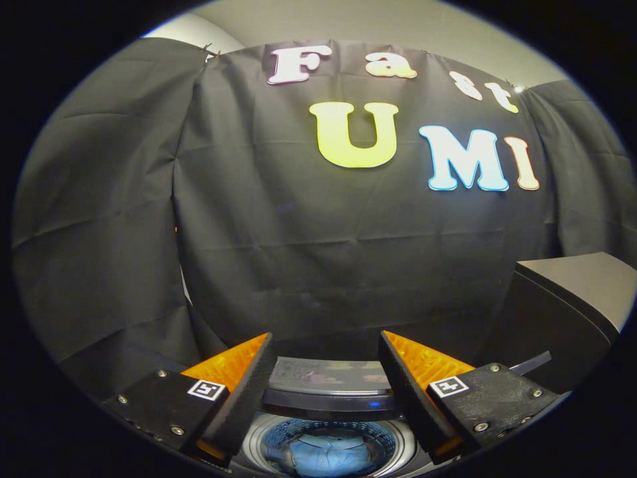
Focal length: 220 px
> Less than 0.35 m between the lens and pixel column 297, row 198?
no
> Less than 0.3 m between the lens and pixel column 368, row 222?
no
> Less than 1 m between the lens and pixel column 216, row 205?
yes
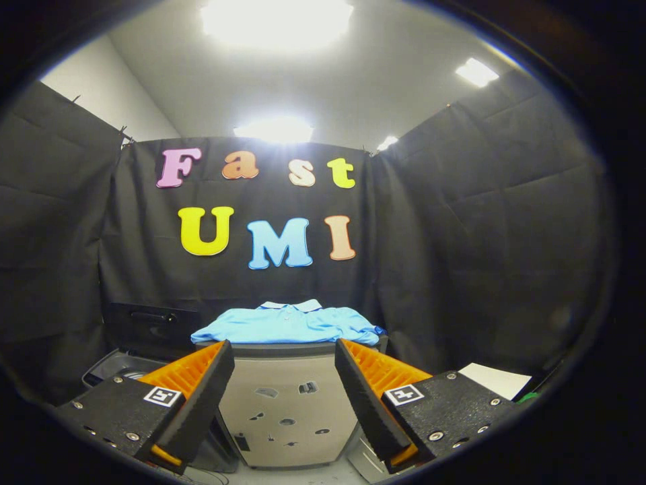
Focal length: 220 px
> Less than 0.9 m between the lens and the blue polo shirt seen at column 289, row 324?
yes
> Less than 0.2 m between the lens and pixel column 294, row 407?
no
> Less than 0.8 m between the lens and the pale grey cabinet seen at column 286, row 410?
yes
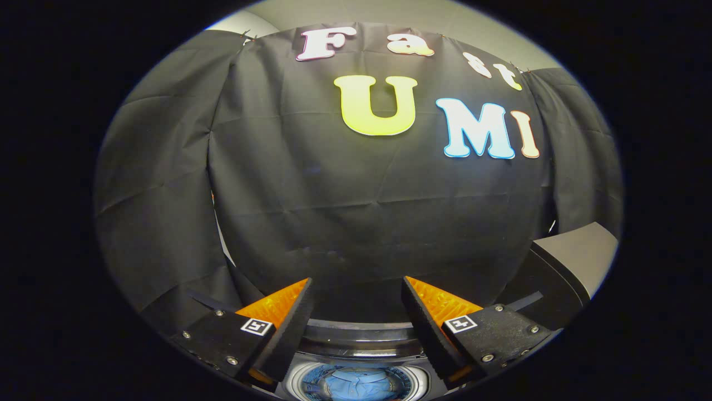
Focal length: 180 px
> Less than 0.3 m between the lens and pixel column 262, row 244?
no
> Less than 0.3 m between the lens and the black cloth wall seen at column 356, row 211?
no
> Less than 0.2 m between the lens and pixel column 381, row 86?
no
